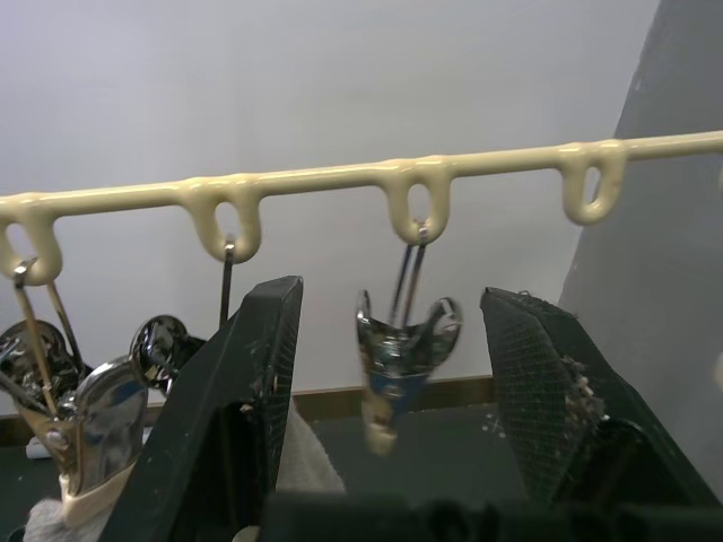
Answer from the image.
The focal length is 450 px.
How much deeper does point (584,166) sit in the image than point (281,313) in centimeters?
8
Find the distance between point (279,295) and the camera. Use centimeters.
9
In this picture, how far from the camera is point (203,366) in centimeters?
7
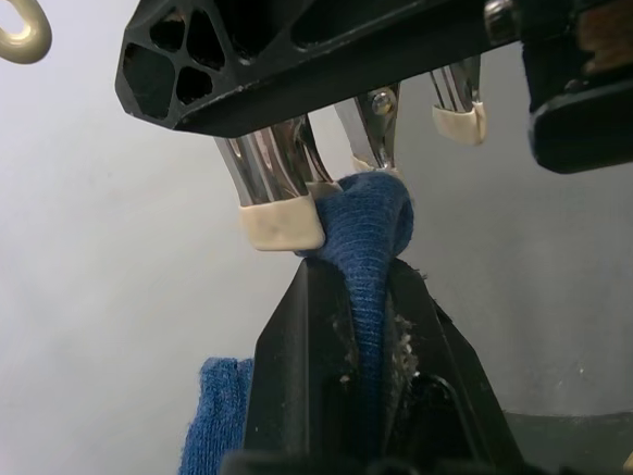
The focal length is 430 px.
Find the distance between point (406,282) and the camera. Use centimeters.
8
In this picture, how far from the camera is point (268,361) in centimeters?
7
